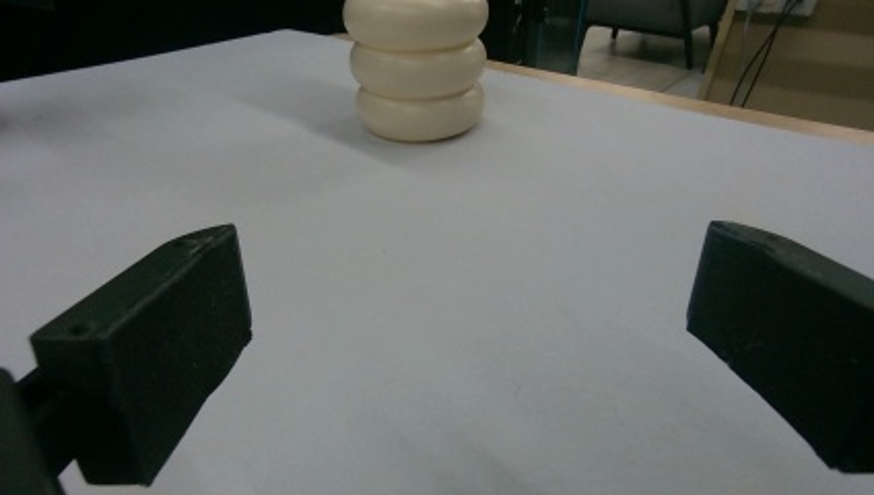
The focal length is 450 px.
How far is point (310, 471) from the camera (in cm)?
14.1
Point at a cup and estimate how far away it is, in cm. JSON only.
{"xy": [417, 67], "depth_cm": 30.5}
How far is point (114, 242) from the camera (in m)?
0.245
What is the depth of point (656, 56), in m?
3.218
